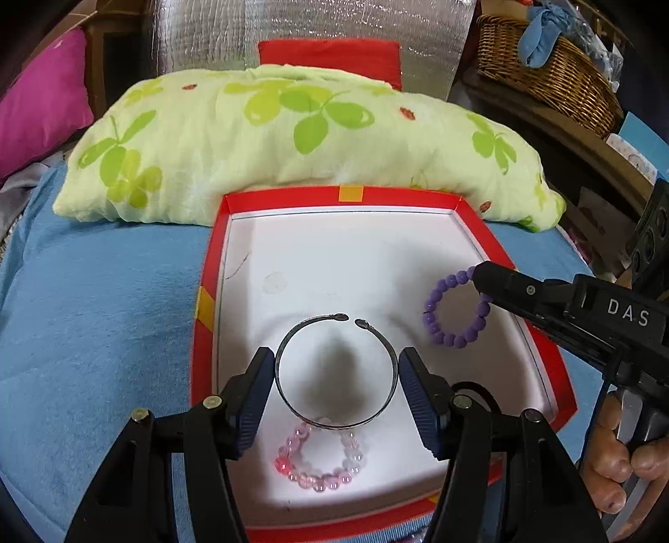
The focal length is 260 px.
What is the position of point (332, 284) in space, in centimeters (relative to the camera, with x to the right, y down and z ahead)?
(-0.1, -0.2, 20.0)

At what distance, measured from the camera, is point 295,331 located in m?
0.172

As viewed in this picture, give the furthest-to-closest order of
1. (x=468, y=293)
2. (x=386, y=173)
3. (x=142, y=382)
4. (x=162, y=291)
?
1. (x=386, y=173)
2. (x=468, y=293)
3. (x=162, y=291)
4. (x=142, y=382)

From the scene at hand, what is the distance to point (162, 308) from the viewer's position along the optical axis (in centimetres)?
17.2

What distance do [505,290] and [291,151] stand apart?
202 millimetres

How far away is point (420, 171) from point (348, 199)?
3.27 inches

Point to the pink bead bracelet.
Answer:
(322, 464)

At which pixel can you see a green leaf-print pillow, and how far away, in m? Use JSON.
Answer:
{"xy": [292, 138], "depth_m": 0.199}

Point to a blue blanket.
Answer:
[104, 313]

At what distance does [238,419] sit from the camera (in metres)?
0.067

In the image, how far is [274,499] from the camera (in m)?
0.104

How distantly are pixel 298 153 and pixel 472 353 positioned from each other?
22.6 centimetres

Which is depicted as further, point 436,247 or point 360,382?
point 436,247

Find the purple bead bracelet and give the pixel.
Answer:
[453,311]

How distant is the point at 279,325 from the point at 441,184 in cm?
22.3

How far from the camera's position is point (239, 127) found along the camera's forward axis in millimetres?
185

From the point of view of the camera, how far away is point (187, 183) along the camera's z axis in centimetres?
19.2

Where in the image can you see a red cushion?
(330,57)

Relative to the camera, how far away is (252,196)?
0.227 metres

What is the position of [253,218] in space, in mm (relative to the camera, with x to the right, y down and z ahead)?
(-79, -67, 238)

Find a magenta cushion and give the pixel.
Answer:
[45, 92]

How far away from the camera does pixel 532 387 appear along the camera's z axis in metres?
0.159

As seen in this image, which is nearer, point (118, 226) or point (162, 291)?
point (162, 291)
